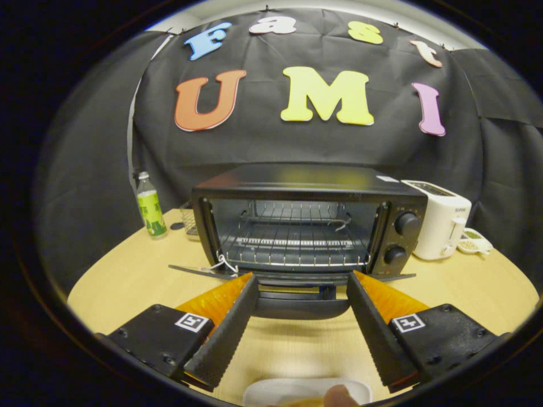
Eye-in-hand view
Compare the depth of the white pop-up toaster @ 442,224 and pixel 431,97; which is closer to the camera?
The white pop-up toaster @ 442,224.
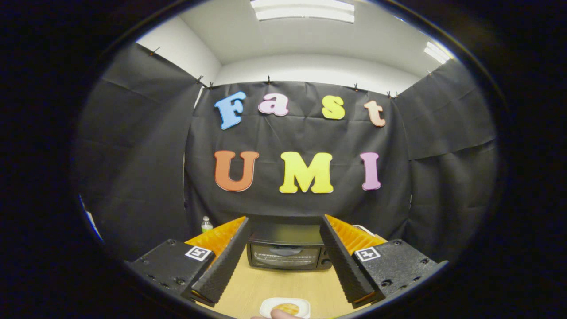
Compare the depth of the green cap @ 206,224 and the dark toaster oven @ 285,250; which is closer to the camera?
The dark toaster oven.
